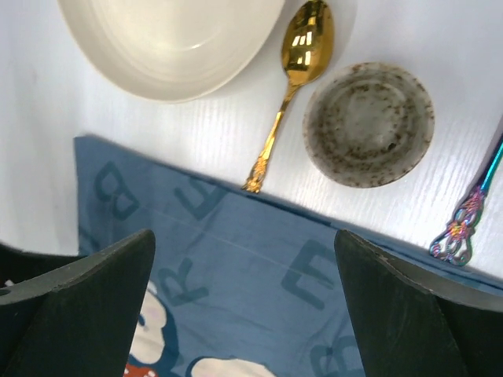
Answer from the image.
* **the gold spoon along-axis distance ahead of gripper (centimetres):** 11.3
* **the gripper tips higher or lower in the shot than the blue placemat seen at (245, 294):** higher
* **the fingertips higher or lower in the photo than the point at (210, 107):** lower
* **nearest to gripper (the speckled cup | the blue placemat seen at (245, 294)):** speckled cup
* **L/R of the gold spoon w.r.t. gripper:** right
